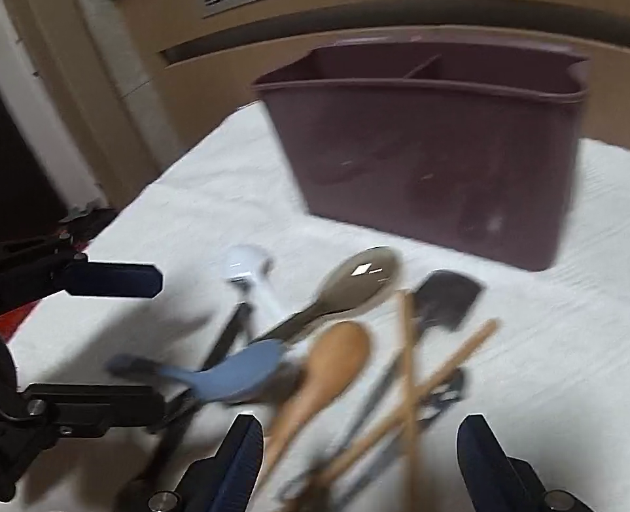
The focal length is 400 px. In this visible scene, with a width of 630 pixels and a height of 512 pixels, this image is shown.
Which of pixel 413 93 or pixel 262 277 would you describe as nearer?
pixel 413 93

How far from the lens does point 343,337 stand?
189 millimetres

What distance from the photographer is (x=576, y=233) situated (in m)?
0.198

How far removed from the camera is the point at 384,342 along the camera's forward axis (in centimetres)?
18.7

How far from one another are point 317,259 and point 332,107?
91 millimetres

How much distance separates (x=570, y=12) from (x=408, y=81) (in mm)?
190

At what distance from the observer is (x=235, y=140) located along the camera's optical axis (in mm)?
426

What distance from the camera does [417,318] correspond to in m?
0.191

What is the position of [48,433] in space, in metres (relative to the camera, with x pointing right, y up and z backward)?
(-0.118, -0.070, -0.133)

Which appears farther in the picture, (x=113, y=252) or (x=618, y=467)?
(x=113, y=252)

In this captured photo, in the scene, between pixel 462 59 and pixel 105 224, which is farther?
pixel 105 224

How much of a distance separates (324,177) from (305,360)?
118 mm

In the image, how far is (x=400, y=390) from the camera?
16.6 cm

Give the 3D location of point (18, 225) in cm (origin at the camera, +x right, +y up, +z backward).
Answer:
(-137.0, 19.8, -149.0)

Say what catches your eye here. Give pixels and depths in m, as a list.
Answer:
- white spoon (249, 269): 0.259 m
- blue spoon (237, 373): 0.168 m
- wooden spoon (325, 376): 0.177 m
- grey-brown spoon (354, 281): 0.208 m
- dark purple divided caddy (426, 148): 0.189 m
- black spatula (442, 299): 0.195 m

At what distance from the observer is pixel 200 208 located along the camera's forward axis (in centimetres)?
34.1

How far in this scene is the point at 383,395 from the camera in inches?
6.59

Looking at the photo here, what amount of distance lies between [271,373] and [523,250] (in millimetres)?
142
